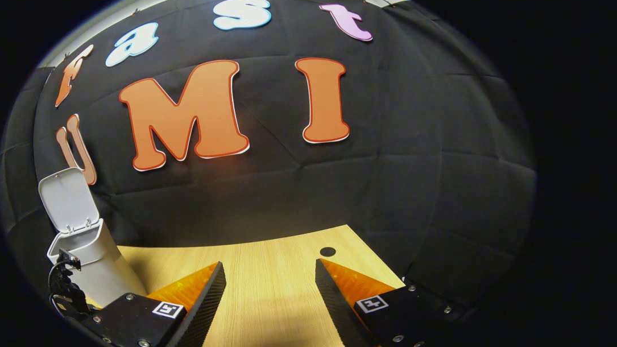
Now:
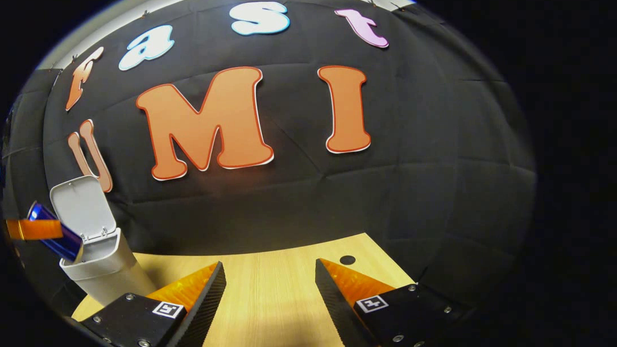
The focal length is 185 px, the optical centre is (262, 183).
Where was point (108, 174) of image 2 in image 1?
[93, 166]
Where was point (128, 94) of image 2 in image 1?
[113, 89]
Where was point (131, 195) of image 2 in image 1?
[114, 187]
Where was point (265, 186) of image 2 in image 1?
[242, 176]
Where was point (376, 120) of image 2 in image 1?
[355, 111]
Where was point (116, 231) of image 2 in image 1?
[99, 222]
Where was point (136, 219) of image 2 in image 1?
[120, 210]
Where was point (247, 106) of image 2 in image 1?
[223, 97]
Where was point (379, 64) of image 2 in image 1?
[360, 57]
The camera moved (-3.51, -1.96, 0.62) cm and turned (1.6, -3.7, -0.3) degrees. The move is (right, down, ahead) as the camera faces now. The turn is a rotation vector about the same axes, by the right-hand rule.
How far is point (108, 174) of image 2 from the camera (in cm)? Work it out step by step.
In image 1: (93, 166)
Lens distortion: too large to triangulate
Estimated depth ≈ 50.8 cm
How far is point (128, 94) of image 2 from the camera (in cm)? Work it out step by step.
In image 1: (113, 89)
Lens distortion: too large to triangulate
Estimated depth ≈ 40.8 cm
